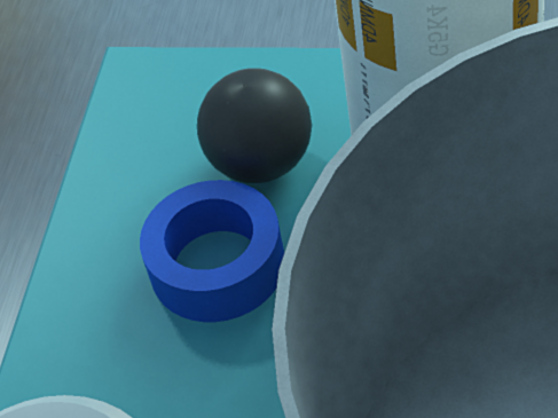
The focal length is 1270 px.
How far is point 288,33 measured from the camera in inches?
62.72

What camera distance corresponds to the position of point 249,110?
451mm

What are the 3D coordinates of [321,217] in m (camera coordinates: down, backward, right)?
(0.002, -0.328, 0.011)

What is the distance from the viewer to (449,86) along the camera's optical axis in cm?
35.1

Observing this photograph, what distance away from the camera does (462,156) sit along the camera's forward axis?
1.228 ft

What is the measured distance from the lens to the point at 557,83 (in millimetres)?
368

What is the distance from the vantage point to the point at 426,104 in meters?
0.350

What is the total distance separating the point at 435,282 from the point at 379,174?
0.069 meters

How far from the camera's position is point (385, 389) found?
414 mm

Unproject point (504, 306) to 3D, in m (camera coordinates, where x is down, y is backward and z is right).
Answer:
(0.033, -0.429, 0.075)

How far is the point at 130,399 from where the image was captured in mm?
428

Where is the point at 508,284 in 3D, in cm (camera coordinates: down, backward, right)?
(2.5, -43.1, 7.7)

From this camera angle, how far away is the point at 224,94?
1.499ft
